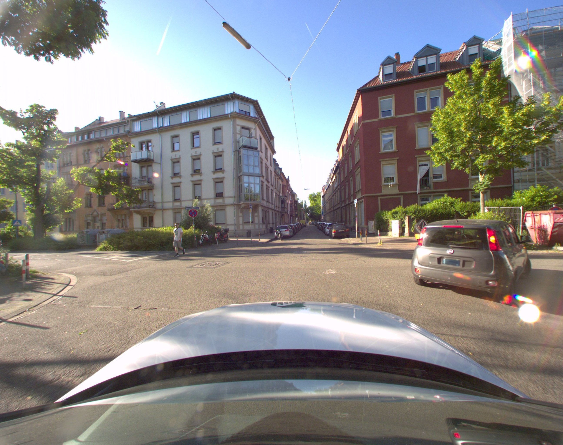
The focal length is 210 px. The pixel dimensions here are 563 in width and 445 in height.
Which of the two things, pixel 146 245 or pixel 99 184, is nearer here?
pixel 146 245

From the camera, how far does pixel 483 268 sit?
3.75 meters

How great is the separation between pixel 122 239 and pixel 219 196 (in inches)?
515

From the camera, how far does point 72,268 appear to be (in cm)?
919

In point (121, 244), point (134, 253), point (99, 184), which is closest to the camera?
point (134, 253)

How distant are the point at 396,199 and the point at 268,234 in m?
16.9

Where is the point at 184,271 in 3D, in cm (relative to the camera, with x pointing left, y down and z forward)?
(352, 174, 733)

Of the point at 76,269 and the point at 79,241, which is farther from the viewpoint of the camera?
the point at 79,241

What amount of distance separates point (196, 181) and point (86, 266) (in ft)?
61.1

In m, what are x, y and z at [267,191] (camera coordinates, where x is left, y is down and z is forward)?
(2.77, -4.61, 32.80)

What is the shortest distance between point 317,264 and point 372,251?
482 cm

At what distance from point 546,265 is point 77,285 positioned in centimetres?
1434

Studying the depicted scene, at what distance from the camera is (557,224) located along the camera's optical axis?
9308 mm

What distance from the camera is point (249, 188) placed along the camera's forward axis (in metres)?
24.6

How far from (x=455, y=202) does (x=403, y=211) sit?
3.88 metres

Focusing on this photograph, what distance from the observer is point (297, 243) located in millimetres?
16059

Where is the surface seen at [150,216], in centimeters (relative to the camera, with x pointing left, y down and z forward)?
(1861, -69, 2905)

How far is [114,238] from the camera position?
1683 centimetres

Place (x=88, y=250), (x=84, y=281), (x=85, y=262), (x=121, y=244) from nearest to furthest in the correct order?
(x=84, y=281) < (x=85, y=262) < (x=121, y=244) < (x=88, y=250)

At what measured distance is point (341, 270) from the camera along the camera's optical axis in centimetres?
667

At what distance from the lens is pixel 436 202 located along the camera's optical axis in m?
16.8

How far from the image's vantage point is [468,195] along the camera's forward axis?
1880 centimetres

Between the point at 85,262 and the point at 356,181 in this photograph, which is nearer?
the point at 85,262
